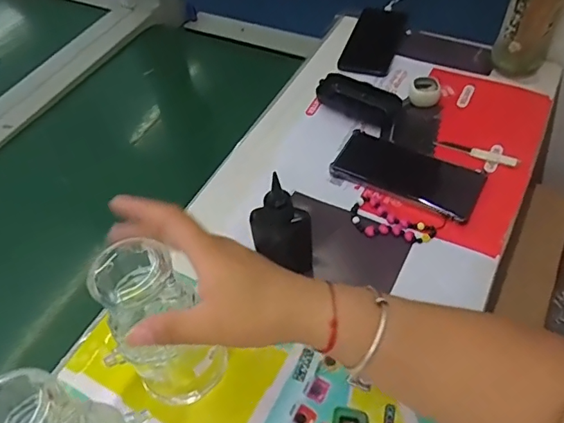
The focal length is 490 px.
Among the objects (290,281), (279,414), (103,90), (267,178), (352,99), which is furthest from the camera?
(103,90)

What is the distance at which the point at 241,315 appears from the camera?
0.312 meters

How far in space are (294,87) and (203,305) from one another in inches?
18.23

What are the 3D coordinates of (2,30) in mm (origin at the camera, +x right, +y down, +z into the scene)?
(-581, -376, 1026)

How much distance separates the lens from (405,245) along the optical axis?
0.527 meters

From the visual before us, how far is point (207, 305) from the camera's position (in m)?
0.310

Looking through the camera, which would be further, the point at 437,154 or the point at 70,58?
the point at 70,58

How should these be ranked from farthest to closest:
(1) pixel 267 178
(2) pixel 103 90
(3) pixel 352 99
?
(2) pixel 103 90, (3) pixel 352 99, (1) pixel 267 178

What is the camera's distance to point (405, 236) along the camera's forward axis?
1.736 feet

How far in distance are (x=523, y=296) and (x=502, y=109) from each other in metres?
0.239

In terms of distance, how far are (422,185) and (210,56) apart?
448 millimetres

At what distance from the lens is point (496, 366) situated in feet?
1.116

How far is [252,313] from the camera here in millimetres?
313

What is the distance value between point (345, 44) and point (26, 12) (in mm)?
730

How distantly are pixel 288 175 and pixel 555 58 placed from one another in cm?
42.0

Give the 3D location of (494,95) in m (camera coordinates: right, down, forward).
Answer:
(0.278, -0.152, 0.646)

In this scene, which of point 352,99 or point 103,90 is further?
point 103,90

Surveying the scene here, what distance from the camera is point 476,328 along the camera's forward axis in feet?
1.138

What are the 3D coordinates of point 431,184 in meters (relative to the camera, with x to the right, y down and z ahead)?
(0.183, -0.032, 0.600)

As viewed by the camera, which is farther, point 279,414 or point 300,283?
point 279,414

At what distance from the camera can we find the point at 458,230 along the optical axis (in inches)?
21.03

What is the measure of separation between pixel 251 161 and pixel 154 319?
1.072 feet

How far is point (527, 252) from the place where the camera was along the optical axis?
0.627m
